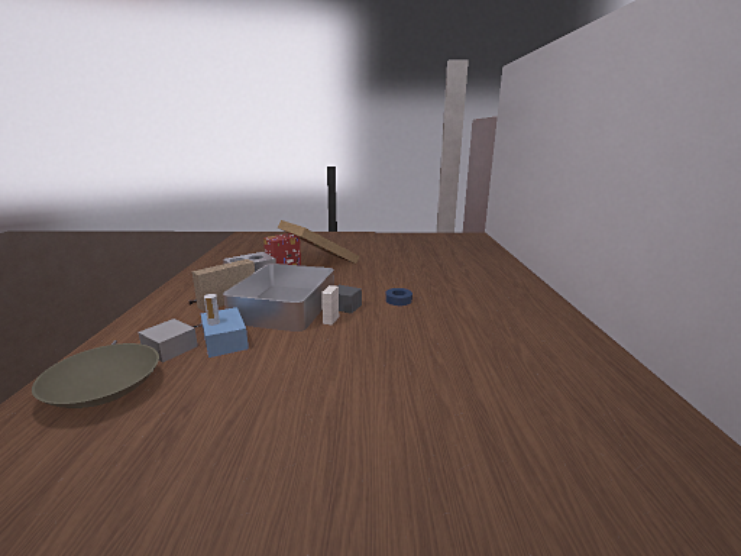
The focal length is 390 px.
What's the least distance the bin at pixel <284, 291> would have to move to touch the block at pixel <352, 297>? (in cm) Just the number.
1.3
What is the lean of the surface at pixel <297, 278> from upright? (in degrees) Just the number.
0
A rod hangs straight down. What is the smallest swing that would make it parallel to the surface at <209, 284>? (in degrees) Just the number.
0
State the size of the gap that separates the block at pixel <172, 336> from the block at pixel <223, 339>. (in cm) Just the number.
1.4
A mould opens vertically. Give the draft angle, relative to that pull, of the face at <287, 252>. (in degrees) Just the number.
0
